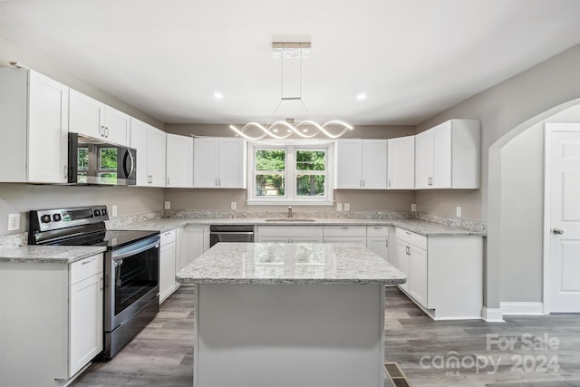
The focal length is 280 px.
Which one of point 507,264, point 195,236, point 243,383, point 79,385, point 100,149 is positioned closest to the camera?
point 243,383

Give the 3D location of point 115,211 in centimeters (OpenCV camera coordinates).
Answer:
(-208, 22, 340)

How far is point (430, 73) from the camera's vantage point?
8.86ft

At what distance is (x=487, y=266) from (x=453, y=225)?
688mm

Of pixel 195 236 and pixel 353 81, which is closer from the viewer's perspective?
pixel 353 81

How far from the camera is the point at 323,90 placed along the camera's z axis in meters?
3.17

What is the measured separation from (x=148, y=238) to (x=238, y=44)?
6.72 feet

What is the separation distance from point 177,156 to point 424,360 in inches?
153

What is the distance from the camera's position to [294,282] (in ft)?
4.84

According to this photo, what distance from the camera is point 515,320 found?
304cm

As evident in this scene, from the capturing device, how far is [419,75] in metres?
2.74

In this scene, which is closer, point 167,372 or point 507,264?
point 167,372

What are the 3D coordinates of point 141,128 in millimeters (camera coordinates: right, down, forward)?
(-1807, -796, 3473)

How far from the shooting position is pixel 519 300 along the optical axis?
317cm

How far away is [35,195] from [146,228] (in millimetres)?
1158

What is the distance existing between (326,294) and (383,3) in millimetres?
1790

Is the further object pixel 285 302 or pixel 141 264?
pixel 141 264

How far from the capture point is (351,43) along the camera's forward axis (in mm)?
2172

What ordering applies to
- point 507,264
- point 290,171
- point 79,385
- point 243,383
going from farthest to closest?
point 290,171
point 507,264
point 79,385
point 243,383

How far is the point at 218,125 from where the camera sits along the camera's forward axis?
4699 millimetres

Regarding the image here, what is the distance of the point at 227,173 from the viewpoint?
4.45 meters

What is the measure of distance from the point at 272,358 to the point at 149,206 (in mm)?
3291

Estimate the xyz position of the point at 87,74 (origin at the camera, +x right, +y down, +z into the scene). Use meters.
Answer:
(-1.96, -1.15, 2.76)
